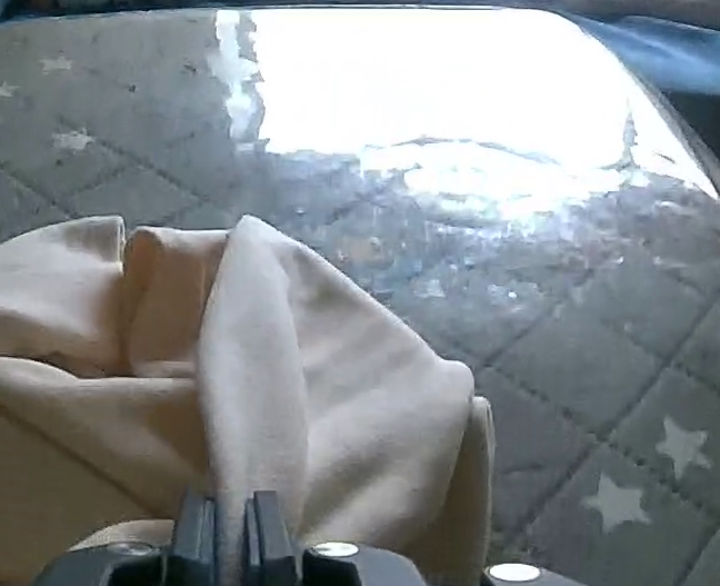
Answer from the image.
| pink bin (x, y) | No pink bin in this image. |
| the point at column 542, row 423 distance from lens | 29 centimetres. |
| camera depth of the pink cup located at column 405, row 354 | Not found. |
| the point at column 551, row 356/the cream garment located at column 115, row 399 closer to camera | The cream garment located at column 115, row 399. |
